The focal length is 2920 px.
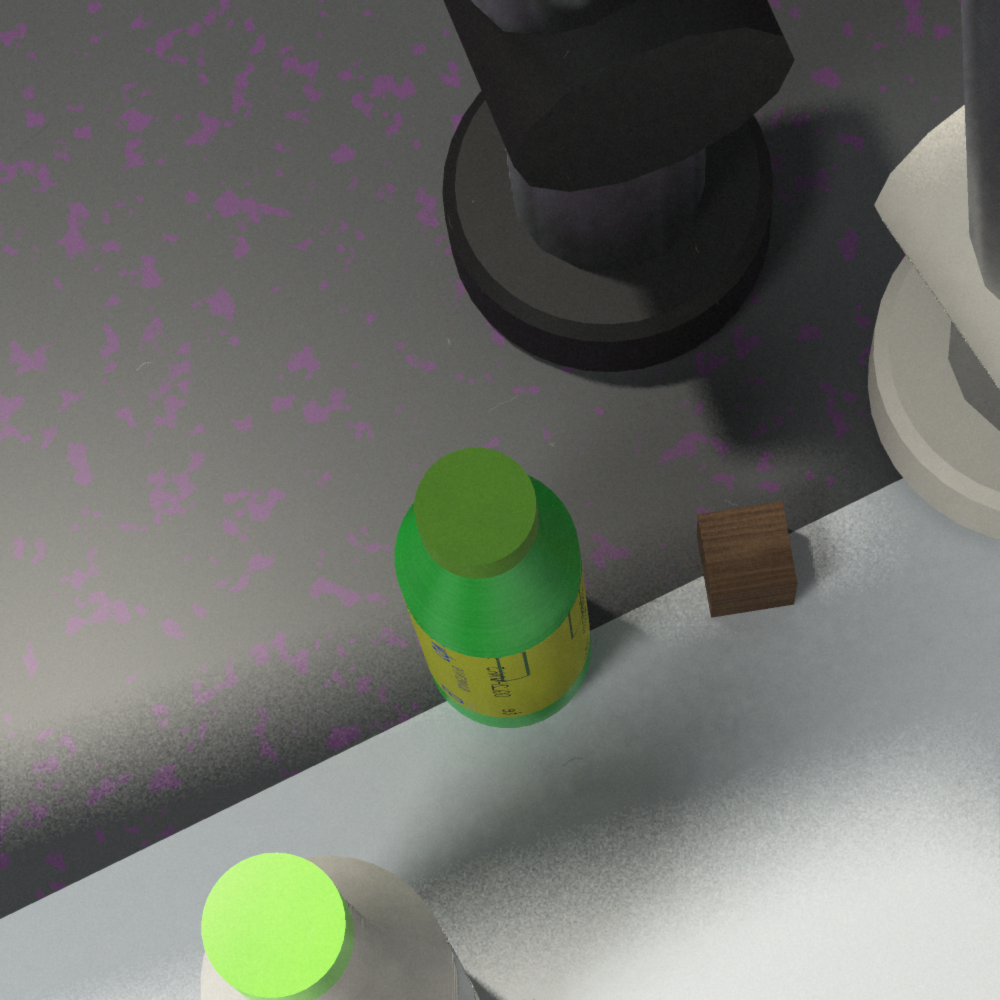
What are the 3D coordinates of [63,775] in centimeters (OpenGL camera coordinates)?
(-12.7, -8.0, -85.2)

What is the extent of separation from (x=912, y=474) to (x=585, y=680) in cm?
11.2

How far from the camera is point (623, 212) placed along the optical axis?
807 mm

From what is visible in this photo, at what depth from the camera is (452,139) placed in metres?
0.868

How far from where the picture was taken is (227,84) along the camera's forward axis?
911 millimetres

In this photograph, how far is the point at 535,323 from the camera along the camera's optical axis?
0.849m

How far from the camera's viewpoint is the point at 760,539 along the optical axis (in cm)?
83.4

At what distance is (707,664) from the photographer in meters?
0.849

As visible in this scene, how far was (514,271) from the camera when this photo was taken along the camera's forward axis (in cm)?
85.1

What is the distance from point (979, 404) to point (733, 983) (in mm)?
178

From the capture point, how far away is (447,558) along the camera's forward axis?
71.0 cm

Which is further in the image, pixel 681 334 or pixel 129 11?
pixel 129 11

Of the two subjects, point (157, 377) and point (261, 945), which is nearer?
point (261, 945)

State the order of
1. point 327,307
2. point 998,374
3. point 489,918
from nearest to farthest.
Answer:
point 998,374, point 489,918, point 327,307

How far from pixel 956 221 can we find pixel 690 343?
0.450 feet

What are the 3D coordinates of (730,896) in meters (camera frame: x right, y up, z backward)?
(0.066, -0.113, -0.830)

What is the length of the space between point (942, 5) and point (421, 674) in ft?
0.868
